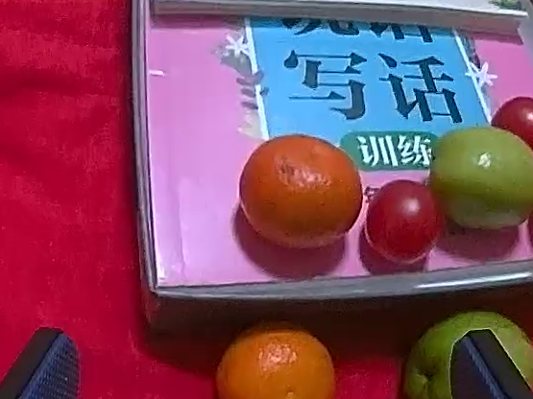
Knock the green apple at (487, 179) into the red tomato at (402, 227): which way does the red tomato at (402, 227) go on camera, left or right?

left

If a divider is placed between the green apple and the red tomato at (402, 227), on which side of it in the image does the red tomato at (402, 227) end up, left or right?

left

